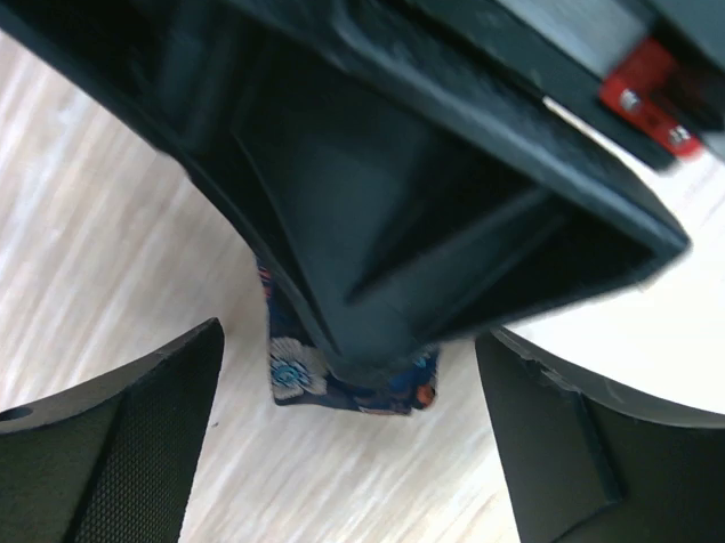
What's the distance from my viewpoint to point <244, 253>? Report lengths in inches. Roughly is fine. 6 inches
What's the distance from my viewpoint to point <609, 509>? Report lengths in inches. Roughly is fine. 3 inches
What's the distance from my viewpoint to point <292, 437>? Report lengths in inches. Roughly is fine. 6 inches
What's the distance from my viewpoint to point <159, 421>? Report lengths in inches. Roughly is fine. 4 inches
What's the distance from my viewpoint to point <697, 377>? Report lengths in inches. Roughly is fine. 6 inches
